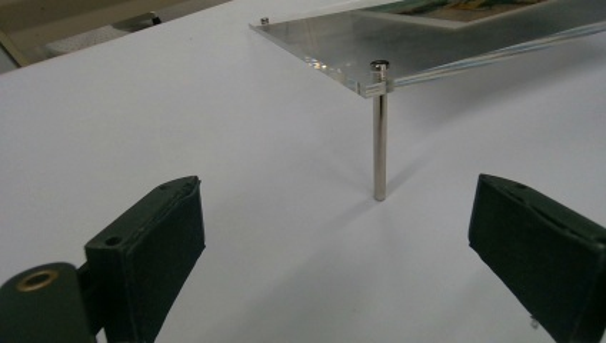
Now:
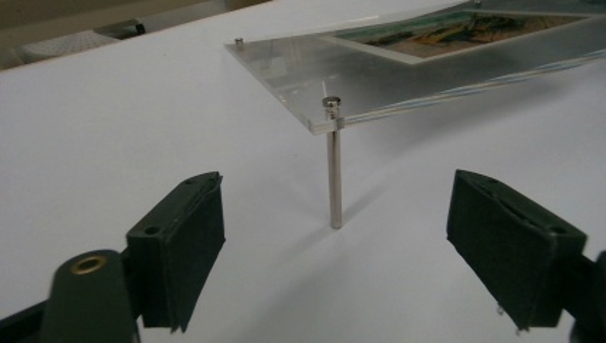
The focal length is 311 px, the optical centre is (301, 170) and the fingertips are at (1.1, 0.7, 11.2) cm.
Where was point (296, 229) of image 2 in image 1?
[337, 202]
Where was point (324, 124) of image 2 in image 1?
[373, 86]
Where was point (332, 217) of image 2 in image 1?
[375, 189]
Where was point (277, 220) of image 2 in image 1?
[317, 194]
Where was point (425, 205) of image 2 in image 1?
[472, 176]
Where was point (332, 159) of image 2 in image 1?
[378, 126]
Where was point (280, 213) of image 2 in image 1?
[320, 187]
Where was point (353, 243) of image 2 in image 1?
[396, 217]
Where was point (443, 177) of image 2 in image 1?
[490, 149]
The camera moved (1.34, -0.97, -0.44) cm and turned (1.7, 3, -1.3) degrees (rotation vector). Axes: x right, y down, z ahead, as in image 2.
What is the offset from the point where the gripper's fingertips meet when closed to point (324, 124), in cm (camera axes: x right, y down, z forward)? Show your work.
Match in image 1: (373, 86)
Lens distortion: small
Without the rotation = (373, 86) rotated by (-1.7, -3, 1.3) degrees = (357, 98)
Disparity in x = 357 - 324 = 33 px
Pixels from centre = 357 - 301 = 56 px
Depth = (focal length · move right - pixels from centre · move ahead) / disparity = (311 · 1.34 - 56 · (-0.44)) / 33 = (416.74 - (-24.64)) / 33 = 441.38 / 33 = 13.4 cm
Right of the camera = (x - centre x) · depth / focal length = (324 - 301) · 13.4 / 311 = 1.0 cm
Down from the camera = (y - centre y) · depth / focal length = (124 - 170) · 13.4 / 311 = -2.0 cm
From the fingertips = (right, down, depth) - fingertips = (1.0, -2.0, 13.4) - (1.1, 0.7, 11.2) = (-0.1, -2.7, 2.2) cm
Would closing now pinch that exact spot? no
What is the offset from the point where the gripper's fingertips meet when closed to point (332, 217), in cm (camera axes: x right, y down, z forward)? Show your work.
Match in image 1: (375, 189)
Lens distortion: small
Without the rotation = (375, 189) rotated by (-1.7, -3, 1.3) degrees = (358, 200)
Disparity in x = 358 - 332 = 26 px
Pixels from centre = 358 - 301 = 57 px
Depth = (focal length · move right - pixels from centre · move ahead) / disparity = (311 · 1.34 - 57 · (-0.44)) / 26 = (416.74 - (-25.08)) / 26 = 441.82 / 26 = 17.0 cm
Right of the camera = (x - centre x) · depth / focal length = (332 - 301) · 17.0 / 311 = 1.7 cm
Down from the camera = (y - centre y) · depth / focal length = (217 - 170) · 17.0 / 311 = 2.6 cm
From the fingertips = (right, down, depth) - fingertips = (1.7, 2.6, 17.0) - (1.1, 0.7, 11.2) = (0.6, 1.9, 5.8) cm
Would closing now pinch that exact spot? no
